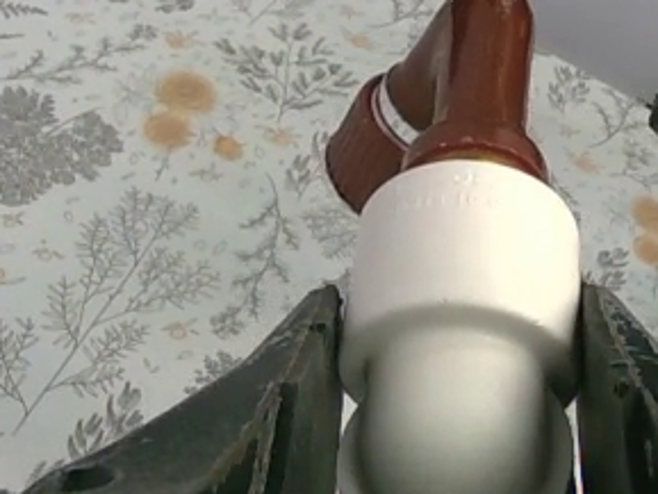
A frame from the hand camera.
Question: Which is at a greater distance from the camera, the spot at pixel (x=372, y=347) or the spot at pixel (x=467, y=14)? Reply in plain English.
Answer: Depth comparison of the spot at pixel (x=372, y=347) and the spot at pixel (x=467, y=14): the farther is the spot at pixel (x=467, y=14).

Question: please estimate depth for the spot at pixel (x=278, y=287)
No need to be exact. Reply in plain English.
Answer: The distance between the lens and the spot at pixel (x=278, y=287) is 53 cm.

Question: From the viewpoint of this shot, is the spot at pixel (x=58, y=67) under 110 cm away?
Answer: Yep

